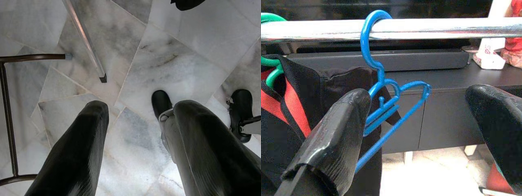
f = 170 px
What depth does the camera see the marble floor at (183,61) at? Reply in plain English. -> Along the camera's viewing axis, the marble floor at (183,61) is 62 cm out.
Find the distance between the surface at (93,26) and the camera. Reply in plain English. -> The camera is separated from the surface at (93,26) by 64 cm.
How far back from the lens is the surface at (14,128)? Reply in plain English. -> Along the camera's viewing axis, the surface at (14,128) is 73 cm out.
